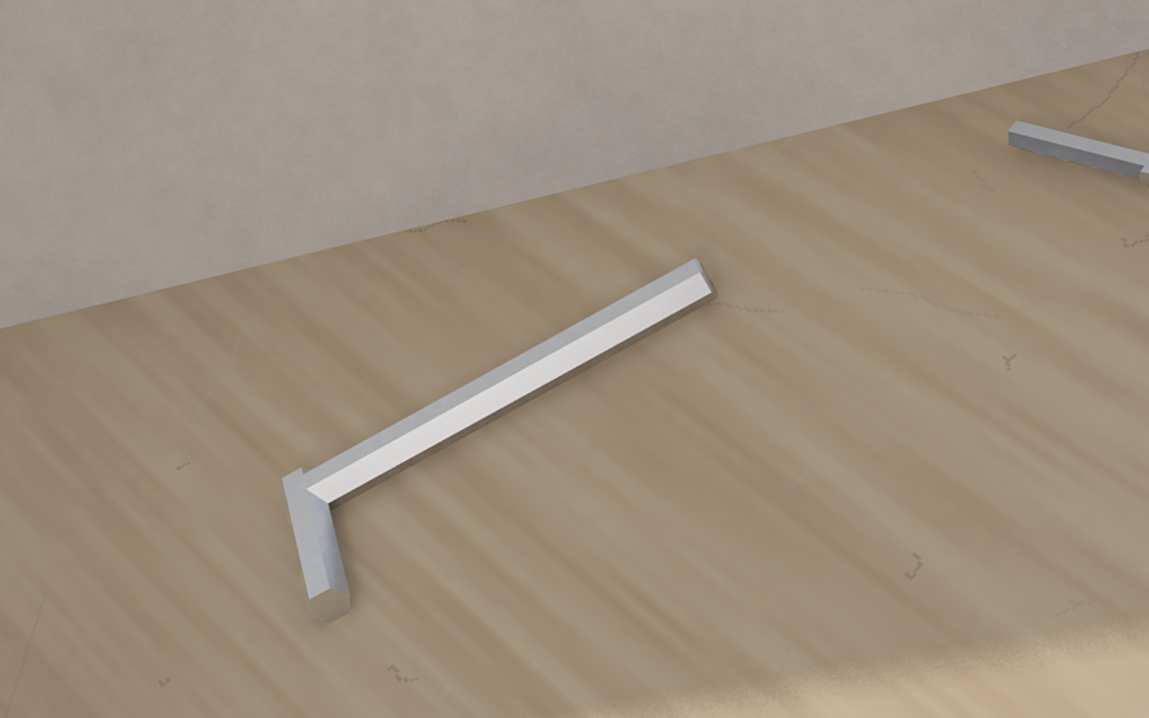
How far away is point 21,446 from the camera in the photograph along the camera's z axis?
624 mm

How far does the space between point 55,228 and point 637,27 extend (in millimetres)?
129

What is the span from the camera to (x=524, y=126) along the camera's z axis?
58.7cm

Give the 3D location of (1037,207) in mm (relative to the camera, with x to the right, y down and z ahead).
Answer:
(74, -24, 537)

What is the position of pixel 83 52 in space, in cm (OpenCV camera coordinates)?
(-8.6, -5.4, 59.1)

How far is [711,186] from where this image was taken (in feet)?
1.901

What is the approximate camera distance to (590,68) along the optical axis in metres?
0.574

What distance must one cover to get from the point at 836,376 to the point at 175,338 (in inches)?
5.78

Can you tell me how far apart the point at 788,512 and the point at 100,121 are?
0.161 m

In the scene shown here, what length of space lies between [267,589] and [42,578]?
0.052m

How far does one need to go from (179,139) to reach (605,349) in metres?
0.097

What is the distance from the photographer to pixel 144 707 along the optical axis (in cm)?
55.8

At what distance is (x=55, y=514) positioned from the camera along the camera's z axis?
0.605 meters

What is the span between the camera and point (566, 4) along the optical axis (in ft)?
1.850

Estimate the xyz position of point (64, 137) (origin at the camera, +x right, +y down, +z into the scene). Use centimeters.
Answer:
(-9.2, -4.0, 60.9)

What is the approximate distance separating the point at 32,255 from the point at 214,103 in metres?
0.061

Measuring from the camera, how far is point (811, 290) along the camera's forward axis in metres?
0.550

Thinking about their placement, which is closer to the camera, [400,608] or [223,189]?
[400,608]

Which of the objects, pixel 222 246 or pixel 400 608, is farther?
pixel 222 246

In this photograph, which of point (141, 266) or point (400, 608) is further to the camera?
point (141, 266)

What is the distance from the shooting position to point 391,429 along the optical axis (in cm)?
56.5
